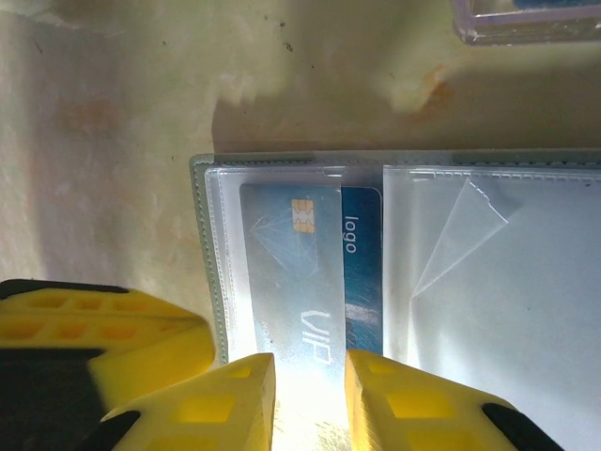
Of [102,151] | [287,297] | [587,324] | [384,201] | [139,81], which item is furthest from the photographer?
[102,151]

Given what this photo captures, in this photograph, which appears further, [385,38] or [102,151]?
[102,151]

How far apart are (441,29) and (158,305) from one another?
12.0 cm

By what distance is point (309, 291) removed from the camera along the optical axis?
0.408 feet

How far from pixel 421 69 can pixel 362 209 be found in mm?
40

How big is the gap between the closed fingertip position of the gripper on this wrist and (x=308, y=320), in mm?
35

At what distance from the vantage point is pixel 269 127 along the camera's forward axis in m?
0.130

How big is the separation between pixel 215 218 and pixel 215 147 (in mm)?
29

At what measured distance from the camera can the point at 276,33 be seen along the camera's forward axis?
4.67 inches

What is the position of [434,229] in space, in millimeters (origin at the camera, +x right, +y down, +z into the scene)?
(34, 1, 94)

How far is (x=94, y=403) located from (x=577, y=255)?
11.9 cm

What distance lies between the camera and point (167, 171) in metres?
0.172

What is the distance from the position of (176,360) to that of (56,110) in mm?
198

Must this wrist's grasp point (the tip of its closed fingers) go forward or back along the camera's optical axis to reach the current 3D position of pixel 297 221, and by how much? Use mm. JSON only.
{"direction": "forward", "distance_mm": 27}

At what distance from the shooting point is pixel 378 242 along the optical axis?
10.5 centimetres

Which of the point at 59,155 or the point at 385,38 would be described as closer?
the point at 385,38

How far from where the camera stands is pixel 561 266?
80mm

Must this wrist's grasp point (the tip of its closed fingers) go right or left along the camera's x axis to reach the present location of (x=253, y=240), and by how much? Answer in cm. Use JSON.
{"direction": "left", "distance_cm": 2.0}

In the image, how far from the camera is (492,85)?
0.087 m

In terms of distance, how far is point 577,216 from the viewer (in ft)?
0.248

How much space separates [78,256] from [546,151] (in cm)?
28.2

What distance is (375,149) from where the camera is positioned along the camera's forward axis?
0.355 feet

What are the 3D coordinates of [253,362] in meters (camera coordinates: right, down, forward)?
(-0.011, 0.031, 0.084)

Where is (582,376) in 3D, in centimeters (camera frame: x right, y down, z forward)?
(6.4, 3.4, 8.2)

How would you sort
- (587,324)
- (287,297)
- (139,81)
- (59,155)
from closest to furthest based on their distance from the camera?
(587,324) → (287,297) → (139,81) → (59,155)

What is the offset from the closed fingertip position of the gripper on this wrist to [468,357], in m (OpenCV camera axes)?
(0.042, -0.001, 0.004)

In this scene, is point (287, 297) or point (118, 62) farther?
point (118, 62)
